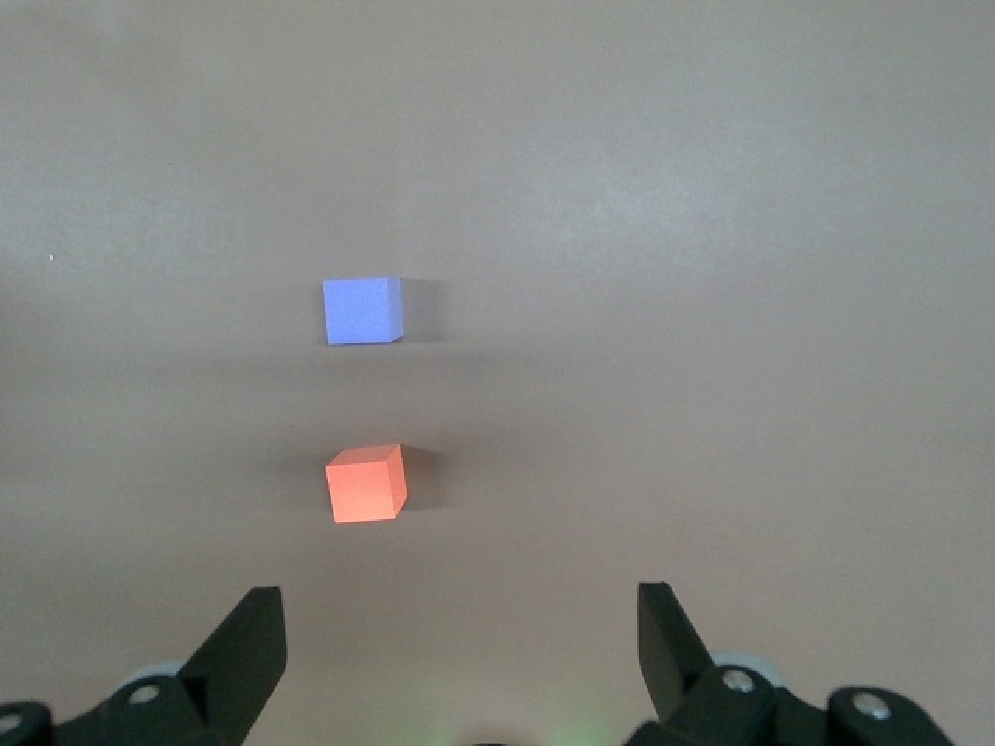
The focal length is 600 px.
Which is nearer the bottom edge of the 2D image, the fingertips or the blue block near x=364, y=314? The fingertips are closer to the bottom edge than the blue block near x=364, y=314.
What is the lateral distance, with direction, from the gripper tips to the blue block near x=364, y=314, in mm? About 112 mm left.
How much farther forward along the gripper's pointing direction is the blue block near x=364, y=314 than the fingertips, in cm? That'd be 40.7 cm.
